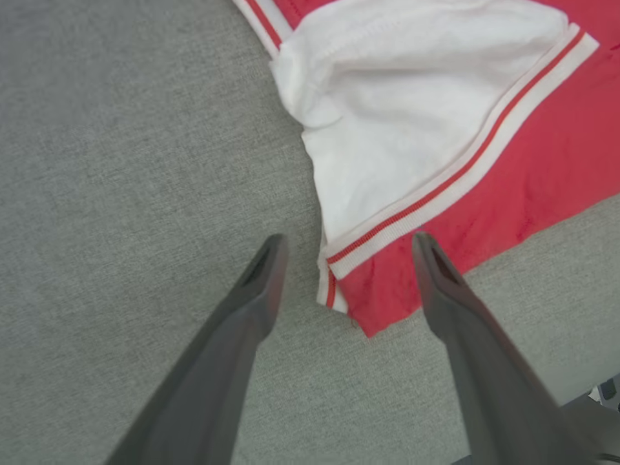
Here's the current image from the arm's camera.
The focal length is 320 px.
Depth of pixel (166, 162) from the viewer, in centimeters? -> approximately 14.9 centimeters
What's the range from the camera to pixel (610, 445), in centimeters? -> approximately 30.2 centimeters
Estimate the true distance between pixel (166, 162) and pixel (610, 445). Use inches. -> approximately 19.5 inches
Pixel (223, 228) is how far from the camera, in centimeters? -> approximately 15.5 centimeters
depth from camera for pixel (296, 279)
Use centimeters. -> approximately 16.1 centimeters
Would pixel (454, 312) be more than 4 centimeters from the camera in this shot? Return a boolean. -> true
